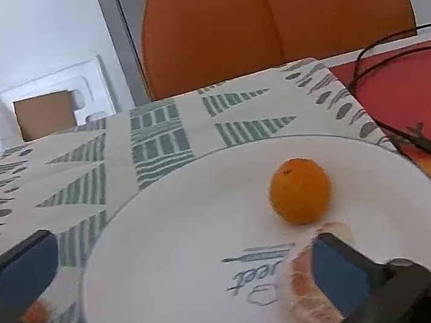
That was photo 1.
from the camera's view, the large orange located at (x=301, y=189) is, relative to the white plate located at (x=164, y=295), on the right.
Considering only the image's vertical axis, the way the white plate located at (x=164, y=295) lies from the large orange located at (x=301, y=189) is down.
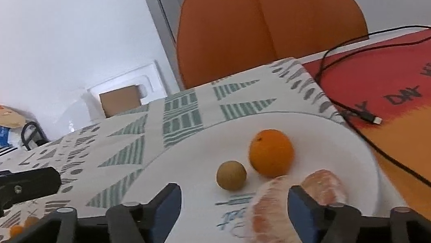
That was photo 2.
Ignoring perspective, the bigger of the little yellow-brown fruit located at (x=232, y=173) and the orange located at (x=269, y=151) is the orange.
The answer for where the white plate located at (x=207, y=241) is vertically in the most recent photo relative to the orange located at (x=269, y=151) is down.
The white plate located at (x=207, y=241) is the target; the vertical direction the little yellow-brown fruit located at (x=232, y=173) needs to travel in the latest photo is down.
